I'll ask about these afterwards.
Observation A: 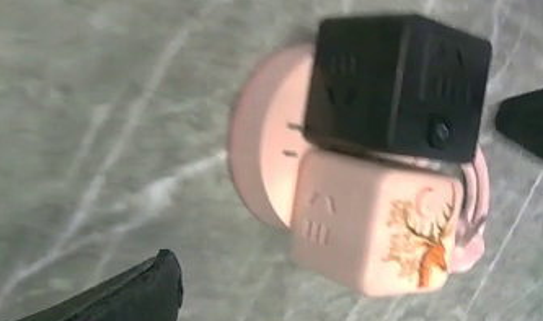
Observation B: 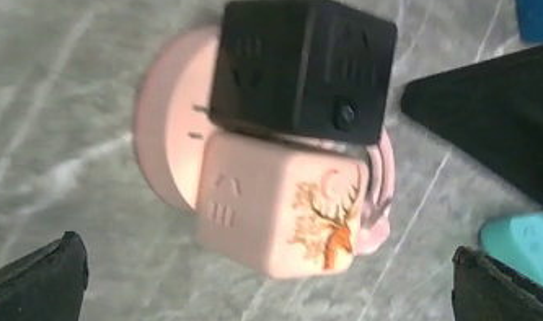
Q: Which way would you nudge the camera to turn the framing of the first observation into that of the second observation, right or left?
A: right
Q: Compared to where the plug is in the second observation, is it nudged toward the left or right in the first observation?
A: right
